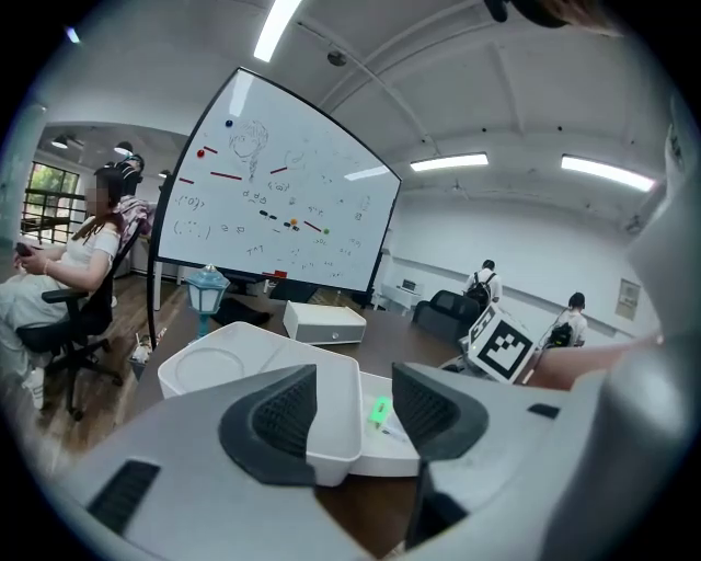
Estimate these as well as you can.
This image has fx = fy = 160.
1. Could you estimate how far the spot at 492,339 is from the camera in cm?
about 14.8 cm
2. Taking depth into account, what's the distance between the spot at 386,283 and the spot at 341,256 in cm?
about 344.5 cm
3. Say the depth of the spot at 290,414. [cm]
about 6.7 cm
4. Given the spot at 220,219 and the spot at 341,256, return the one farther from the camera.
the spot at 341,256
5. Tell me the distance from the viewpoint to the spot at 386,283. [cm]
about 426.6 cm
